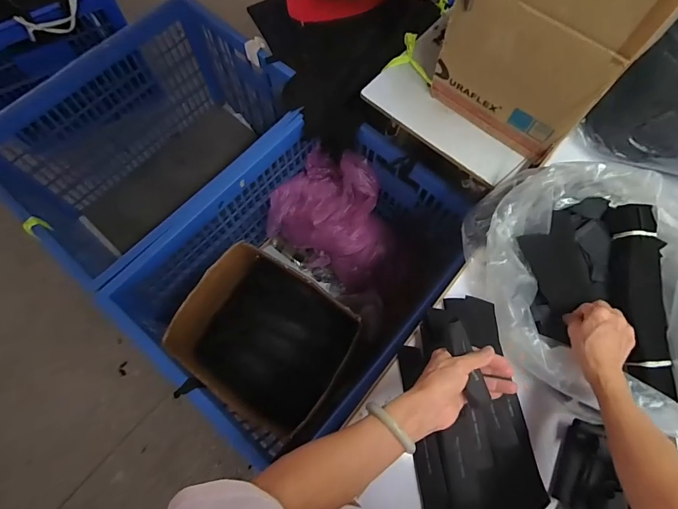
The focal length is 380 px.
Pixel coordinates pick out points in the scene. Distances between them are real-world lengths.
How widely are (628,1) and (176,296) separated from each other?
1.14 m

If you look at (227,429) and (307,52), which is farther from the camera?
(307,52)

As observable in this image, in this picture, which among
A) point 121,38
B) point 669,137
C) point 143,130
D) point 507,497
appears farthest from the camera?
point 143,130

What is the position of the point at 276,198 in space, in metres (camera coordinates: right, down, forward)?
(-0.199, -0.176, 1.205)

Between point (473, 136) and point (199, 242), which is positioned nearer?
point (473, 136)

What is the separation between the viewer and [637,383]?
521mm

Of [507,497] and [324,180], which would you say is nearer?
[507,497]

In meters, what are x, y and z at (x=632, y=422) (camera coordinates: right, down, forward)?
(0.316, 0.180, 0.410)

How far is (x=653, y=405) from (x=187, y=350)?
86.7 cm

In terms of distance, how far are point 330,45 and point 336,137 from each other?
26.8cm

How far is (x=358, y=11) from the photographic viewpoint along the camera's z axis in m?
1.10

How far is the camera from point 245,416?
899mm

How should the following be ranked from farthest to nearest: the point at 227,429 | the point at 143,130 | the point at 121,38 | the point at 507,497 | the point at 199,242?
the point at 143,130
the point at 121,38
the point at 199,242
the point at 227,429
the point at 507,497

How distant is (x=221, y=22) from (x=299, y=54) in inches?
10.42

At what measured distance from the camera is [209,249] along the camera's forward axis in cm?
111.3

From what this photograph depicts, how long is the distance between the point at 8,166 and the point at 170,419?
2.953 ft

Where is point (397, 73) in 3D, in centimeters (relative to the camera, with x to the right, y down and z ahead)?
(13.8, -42.3, 89.0)

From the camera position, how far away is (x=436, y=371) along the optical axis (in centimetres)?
43.5

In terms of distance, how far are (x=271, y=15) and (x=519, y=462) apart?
4.295ft

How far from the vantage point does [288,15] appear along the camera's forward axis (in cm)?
116.1

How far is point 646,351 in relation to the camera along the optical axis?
55.8 centimetres

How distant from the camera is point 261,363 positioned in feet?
2.99

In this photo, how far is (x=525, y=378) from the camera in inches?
23.16
